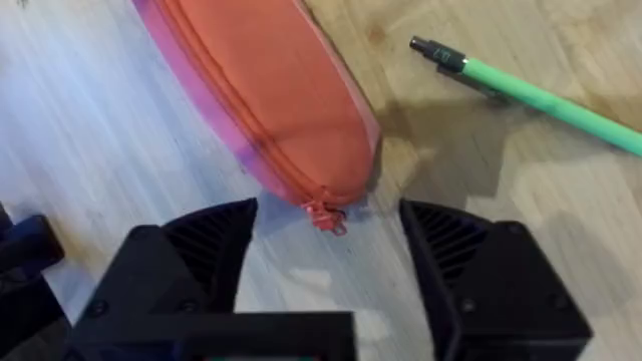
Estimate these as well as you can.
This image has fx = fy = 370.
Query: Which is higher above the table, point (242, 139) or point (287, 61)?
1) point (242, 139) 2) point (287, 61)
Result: 1) point (242, 139)
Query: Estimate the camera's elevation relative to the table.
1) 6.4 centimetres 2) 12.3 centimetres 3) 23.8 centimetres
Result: 3) 23.8 centimetres
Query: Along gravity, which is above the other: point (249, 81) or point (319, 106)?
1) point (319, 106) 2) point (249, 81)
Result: 2) point (249, 81)
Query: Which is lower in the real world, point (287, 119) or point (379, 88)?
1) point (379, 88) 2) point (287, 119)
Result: 1) point (379, 88)
